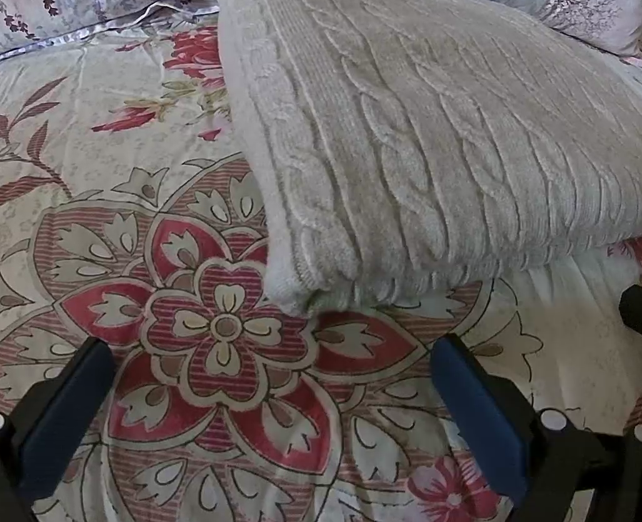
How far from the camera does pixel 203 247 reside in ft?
0.43

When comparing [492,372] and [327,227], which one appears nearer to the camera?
[327,227]

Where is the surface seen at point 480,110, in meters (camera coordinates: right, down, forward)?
(0.055, -0.049, 0.114)

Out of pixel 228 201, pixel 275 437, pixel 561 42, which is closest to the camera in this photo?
pixel 275 437

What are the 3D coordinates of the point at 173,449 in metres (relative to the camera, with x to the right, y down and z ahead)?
(-0.040, 0.054, 0.094)

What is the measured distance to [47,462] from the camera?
61 millimetres

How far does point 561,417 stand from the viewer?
0.232 feet

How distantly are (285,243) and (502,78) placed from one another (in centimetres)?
11.6

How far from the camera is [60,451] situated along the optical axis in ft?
0.22

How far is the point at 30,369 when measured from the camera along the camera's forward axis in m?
0.10

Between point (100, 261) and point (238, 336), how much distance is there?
6.1cm

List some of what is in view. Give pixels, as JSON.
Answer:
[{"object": "beige cable-knit garment", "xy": [451, 139]}]

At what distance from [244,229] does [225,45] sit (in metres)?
0.08

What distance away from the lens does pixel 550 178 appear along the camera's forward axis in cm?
10.8

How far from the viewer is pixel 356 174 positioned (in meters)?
0.10

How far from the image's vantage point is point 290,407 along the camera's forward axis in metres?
0.10

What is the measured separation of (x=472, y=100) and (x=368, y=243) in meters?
0.07

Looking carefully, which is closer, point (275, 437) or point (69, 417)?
point (69, 417)
